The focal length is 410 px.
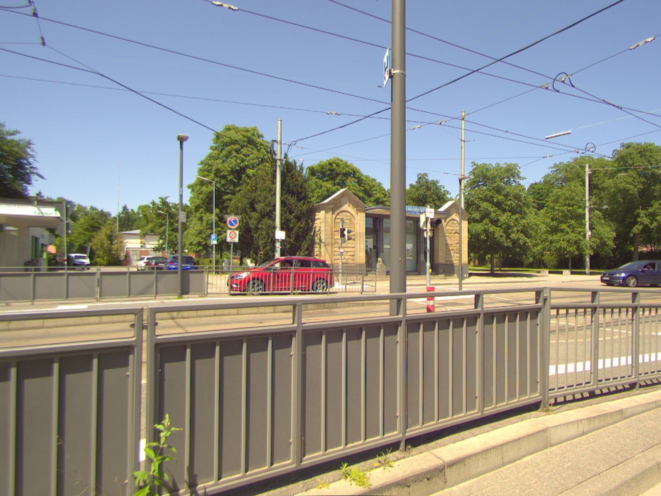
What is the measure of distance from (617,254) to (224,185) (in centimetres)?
5000

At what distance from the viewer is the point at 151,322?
9.12m

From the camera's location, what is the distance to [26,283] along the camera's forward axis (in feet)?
35.4

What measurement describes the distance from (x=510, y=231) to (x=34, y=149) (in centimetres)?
3393

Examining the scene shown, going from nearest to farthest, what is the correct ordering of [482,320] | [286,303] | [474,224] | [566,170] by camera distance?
1. [482,320]
2. [286,303]
3. [474,224]
4. [566,170]

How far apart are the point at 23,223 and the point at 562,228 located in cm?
4290

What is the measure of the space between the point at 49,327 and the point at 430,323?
314 inches

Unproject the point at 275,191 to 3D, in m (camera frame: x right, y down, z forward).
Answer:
(-3.15, -3.11, 23.52)

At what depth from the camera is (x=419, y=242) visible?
2770 centimetres

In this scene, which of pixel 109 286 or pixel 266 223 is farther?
pixel 266 223

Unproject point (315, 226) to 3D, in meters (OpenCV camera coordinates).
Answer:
(-0.94, -1.27, 24.89)

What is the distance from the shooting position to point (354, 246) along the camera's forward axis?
25.1m

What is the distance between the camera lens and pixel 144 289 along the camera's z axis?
39.7 feet

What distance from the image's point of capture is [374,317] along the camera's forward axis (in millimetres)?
9461

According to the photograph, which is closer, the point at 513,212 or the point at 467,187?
the point at 513,212

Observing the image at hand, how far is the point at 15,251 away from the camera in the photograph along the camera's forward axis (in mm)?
22427

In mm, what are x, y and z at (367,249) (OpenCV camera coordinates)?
(2905, 139, 31319)

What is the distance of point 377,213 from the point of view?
1030 inches

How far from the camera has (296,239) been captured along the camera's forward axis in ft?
79.3

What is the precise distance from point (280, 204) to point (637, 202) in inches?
1687

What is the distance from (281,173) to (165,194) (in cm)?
3955

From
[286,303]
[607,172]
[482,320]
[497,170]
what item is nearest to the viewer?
[482,320]

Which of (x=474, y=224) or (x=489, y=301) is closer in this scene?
(x=489, y=301)
